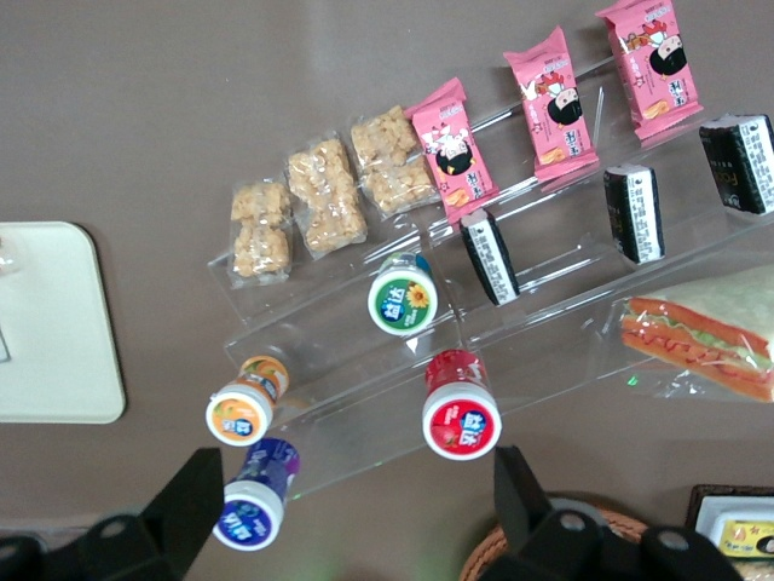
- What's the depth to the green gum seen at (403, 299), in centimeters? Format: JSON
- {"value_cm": 37.0}
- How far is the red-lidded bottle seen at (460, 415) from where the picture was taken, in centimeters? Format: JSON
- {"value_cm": 32.5}
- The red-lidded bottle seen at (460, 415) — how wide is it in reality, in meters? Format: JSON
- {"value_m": 0.051}
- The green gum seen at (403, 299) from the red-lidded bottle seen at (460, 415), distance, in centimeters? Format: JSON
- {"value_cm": 10.0}
